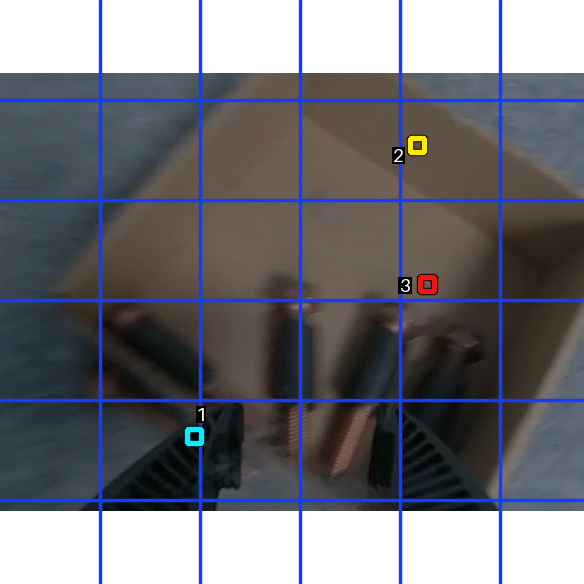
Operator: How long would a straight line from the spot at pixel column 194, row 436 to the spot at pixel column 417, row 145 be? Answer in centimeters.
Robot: 17.9
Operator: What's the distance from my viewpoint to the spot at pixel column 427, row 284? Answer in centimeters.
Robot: 24.2
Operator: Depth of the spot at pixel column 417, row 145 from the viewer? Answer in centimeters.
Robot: 23.9
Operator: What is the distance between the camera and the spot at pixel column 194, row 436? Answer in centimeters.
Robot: 10.6
